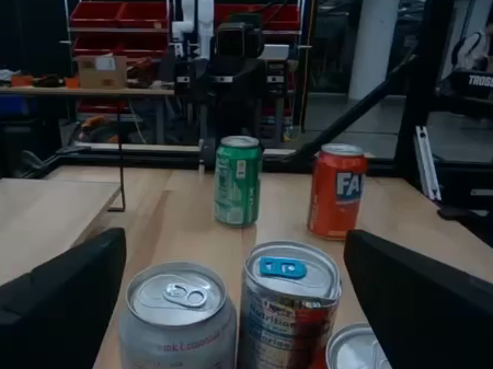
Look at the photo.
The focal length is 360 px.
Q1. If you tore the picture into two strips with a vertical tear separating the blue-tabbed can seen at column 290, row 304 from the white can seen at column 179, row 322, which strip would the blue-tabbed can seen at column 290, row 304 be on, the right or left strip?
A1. right

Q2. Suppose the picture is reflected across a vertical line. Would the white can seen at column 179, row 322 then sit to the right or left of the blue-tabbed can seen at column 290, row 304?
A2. right

